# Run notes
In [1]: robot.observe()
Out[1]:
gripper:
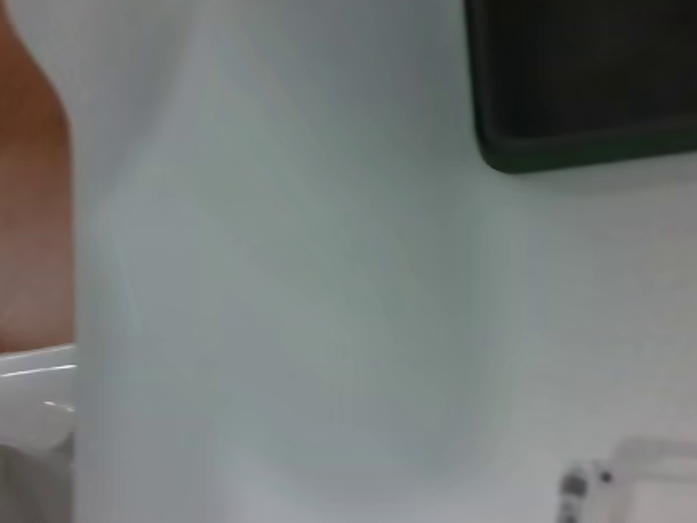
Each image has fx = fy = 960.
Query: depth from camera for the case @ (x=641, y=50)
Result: 27.1cm
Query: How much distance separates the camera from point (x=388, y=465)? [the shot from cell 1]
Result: 25.8cm
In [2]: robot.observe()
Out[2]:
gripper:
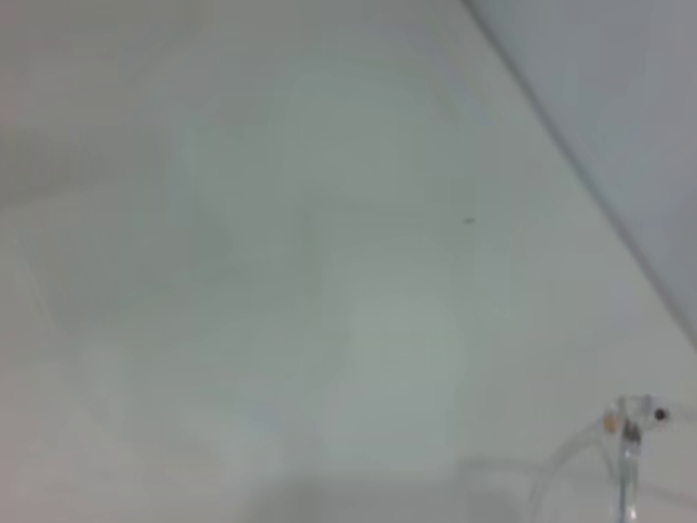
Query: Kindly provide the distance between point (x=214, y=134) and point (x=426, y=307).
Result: 11.8cm
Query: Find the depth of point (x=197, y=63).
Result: 43.8cm
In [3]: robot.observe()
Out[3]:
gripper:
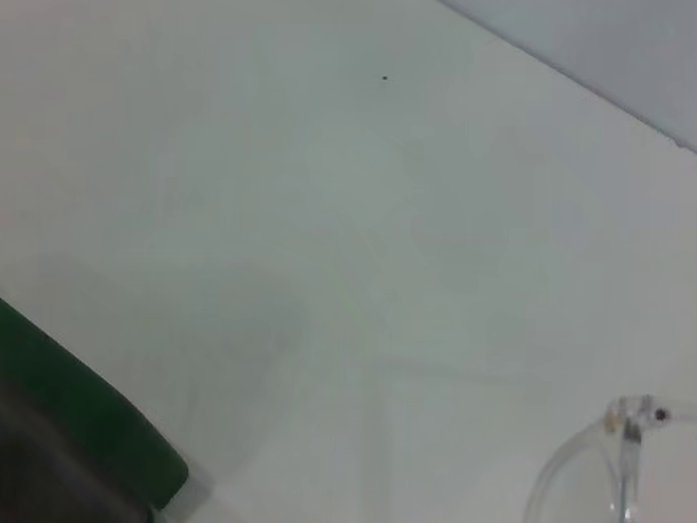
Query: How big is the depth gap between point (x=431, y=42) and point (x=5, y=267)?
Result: 13.4cm
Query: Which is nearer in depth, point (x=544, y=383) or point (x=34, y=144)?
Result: point (x=544, y=383)
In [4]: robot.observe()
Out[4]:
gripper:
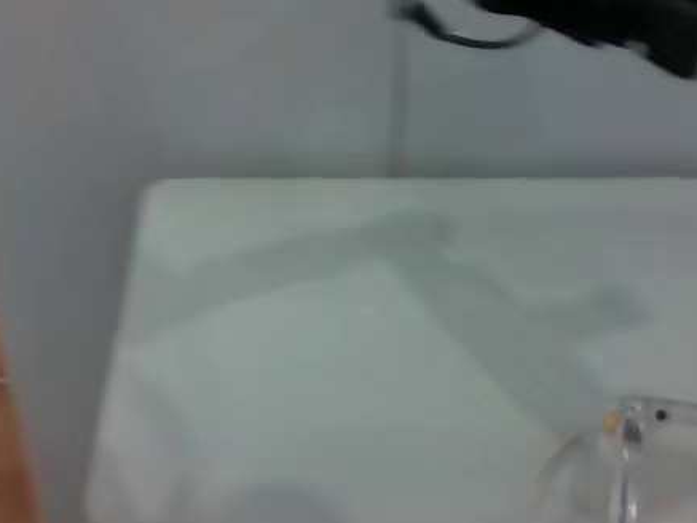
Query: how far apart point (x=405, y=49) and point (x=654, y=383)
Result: 35.7cm
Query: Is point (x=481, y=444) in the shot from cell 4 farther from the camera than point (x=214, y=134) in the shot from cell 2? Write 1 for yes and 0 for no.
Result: 1
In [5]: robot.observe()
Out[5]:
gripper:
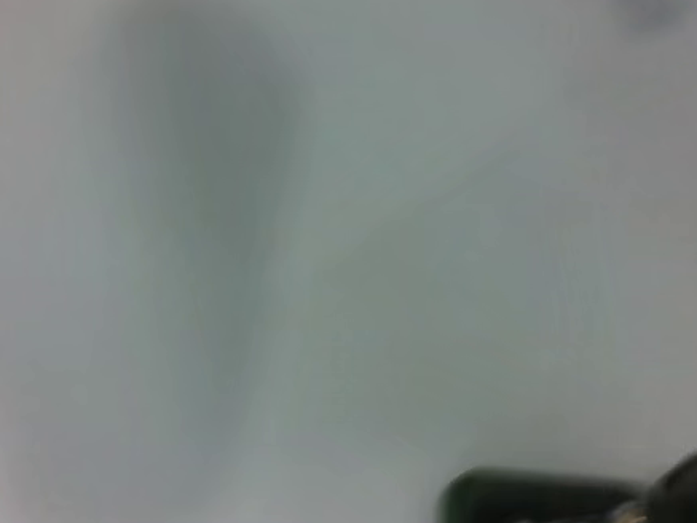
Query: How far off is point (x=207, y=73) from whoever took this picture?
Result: 32.6cm
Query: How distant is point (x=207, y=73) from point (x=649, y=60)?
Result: 16.2cm
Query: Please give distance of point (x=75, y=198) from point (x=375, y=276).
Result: 9.8cm
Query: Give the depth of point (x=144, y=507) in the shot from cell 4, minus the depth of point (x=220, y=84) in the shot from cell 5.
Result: 18.6cm
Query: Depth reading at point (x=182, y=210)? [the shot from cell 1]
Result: 29.0cm
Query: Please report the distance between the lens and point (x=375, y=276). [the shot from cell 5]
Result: 31.5cm
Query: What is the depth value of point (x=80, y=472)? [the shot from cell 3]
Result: 31.8cm
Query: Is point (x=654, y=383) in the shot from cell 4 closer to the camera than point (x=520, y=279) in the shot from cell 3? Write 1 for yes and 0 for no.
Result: 0
